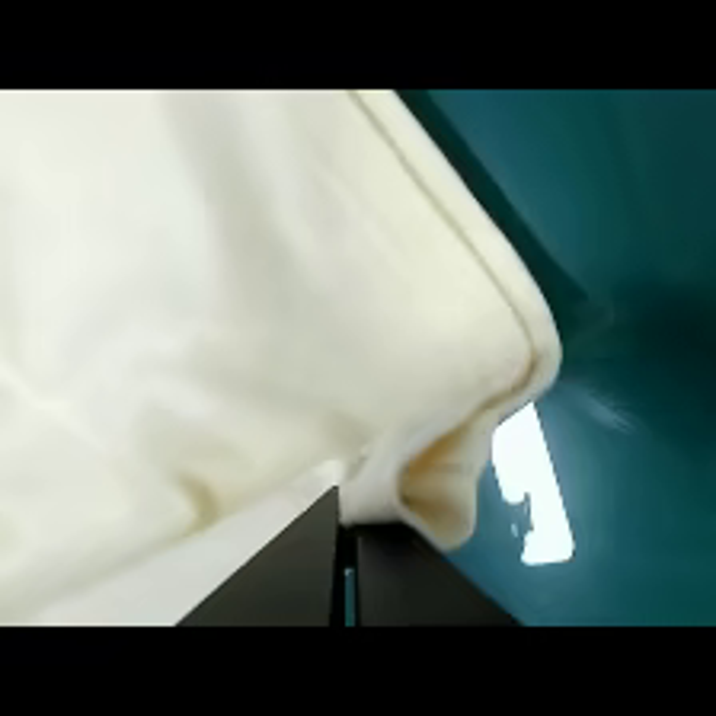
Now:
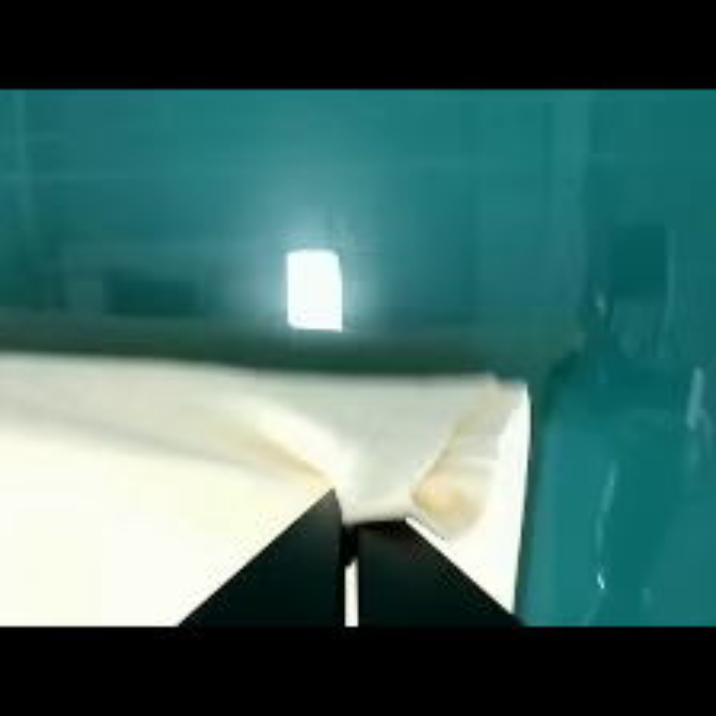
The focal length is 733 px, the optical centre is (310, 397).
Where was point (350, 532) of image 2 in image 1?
on the gripper
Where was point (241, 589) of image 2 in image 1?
on the gripper
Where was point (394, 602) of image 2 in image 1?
on the gripper
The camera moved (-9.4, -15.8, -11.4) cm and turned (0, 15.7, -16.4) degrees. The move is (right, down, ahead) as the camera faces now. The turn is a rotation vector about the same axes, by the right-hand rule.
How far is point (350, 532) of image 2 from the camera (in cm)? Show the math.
In image 1: it moves with the camera, so can't triangulate
Estimated depth ≈ 14.5 cm
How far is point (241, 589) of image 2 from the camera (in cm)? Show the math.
In image 1: it moves with the camera, so can't triangulate
Estimated depth ≈ 11.5 cm
